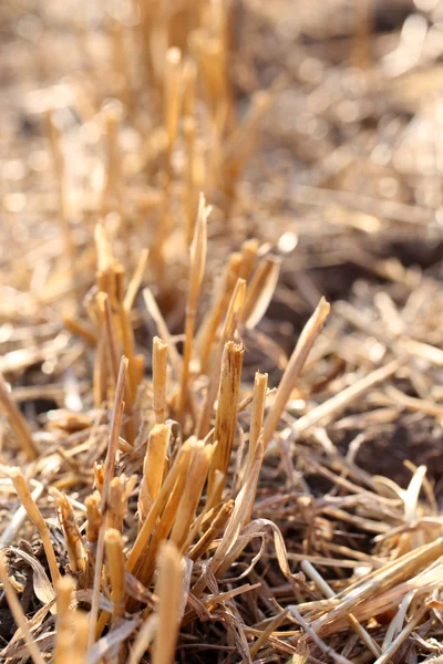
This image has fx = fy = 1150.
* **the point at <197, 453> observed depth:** 0.421 meters
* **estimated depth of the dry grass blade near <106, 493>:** 0.441 meters
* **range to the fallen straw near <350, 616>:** 0.481 meters
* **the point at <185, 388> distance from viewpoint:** 0.545 meters
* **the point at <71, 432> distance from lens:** 0.573 meters
